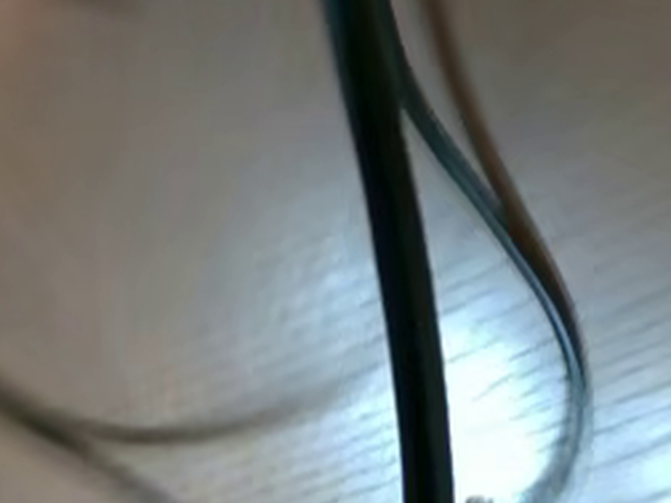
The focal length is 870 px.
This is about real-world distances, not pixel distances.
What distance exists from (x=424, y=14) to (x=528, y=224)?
47 millimetres

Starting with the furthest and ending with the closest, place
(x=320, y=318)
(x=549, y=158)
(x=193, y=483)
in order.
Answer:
(x=193, y=483)
(x=320, y=318)
(x=549, y=158)

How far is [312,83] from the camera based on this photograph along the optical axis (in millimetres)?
172

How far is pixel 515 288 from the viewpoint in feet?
0.60

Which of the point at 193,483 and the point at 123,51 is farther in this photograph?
the point at 193,483

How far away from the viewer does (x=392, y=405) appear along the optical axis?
0.653 feet

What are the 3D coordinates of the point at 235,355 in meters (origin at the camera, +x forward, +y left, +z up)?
(0.201, 0.022, -0.024)

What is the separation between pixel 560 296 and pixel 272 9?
3.25 inches

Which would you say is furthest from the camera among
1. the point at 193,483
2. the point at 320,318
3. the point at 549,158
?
the point at 193,483

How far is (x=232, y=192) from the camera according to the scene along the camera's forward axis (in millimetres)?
185

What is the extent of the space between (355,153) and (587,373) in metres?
0.07

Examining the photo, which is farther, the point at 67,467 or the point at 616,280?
the point at 67,467

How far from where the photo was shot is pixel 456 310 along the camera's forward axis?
0.19 m

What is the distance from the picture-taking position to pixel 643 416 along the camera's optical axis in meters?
0.19

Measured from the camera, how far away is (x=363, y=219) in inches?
7.12

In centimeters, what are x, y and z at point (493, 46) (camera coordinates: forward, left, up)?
(16.3, -3.0, 3.9)

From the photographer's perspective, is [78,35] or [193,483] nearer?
[78,35]

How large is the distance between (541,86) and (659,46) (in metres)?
0.02

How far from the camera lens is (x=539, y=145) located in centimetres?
16.9

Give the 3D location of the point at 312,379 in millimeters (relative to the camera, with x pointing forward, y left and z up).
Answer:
(200, 5, -30)

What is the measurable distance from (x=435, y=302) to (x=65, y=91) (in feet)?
0.29

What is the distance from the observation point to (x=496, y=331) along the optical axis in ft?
0.61
